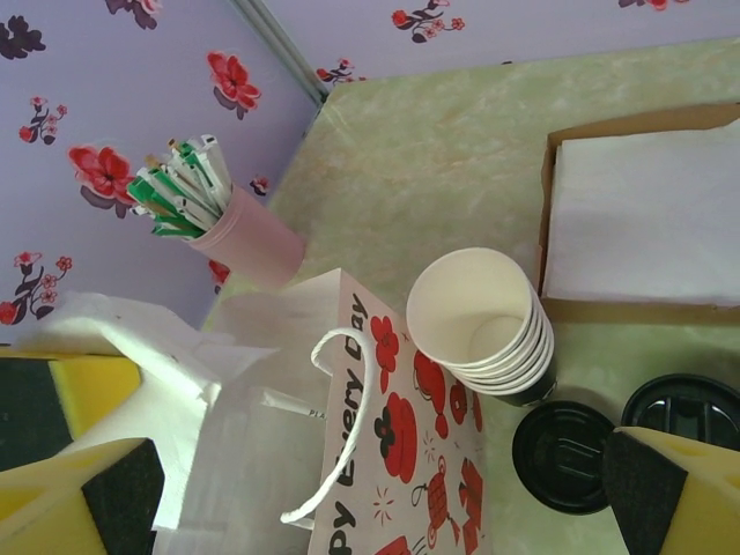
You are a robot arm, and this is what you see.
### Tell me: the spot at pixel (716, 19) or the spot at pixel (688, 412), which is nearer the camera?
The spot at pixel (688, 412).

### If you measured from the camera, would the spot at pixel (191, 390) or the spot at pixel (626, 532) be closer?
The spot at pixel (626, 532).

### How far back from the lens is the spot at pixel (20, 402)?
About 17.7cm.

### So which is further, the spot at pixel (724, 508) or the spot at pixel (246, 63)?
The spot at pixel (246, 63).

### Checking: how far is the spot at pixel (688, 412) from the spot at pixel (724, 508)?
About 31.2cm.

